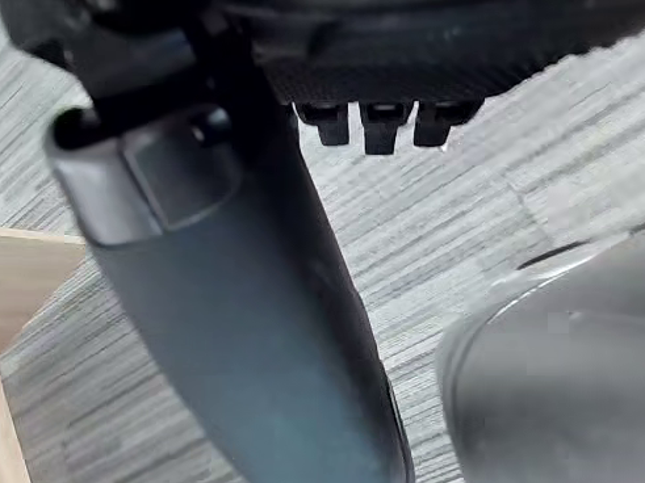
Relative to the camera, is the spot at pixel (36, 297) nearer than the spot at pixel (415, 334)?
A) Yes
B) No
B) No
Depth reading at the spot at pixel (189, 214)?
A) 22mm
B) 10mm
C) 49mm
C) 49mm
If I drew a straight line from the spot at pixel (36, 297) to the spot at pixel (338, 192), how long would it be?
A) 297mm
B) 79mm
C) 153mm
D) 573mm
D) 573mm
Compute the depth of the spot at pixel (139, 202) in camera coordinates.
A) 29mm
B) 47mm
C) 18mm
B) 47mm
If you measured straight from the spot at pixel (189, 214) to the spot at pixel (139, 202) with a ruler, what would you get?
6mm
